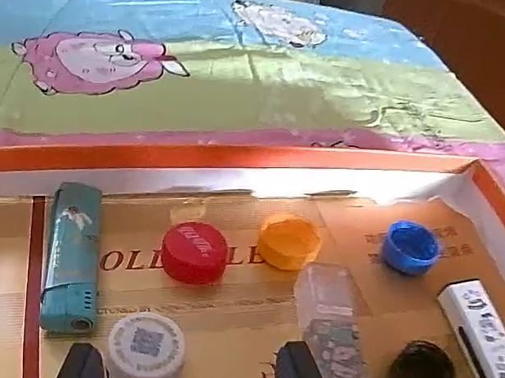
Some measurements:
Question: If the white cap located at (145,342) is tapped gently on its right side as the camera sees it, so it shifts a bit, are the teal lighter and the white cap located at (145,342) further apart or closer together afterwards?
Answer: Closer together

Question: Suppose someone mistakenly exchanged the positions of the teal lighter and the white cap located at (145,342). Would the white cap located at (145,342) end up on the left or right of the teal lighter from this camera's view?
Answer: Left

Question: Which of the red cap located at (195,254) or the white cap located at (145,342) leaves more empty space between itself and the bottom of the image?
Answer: The red cap

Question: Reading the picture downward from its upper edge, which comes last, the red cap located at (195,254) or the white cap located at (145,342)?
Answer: The white cap

